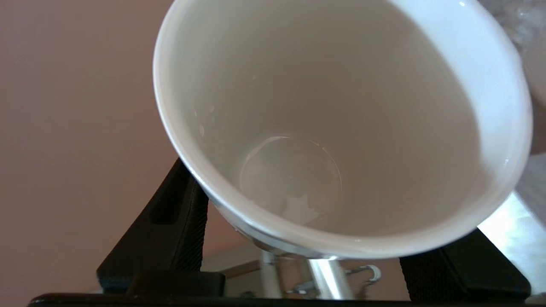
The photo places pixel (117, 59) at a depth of 27 centimeters.
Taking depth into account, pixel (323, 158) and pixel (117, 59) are 24 centimeters apart.
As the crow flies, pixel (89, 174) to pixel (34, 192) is 7 centimeters.
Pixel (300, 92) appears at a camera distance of 13 centimeters.
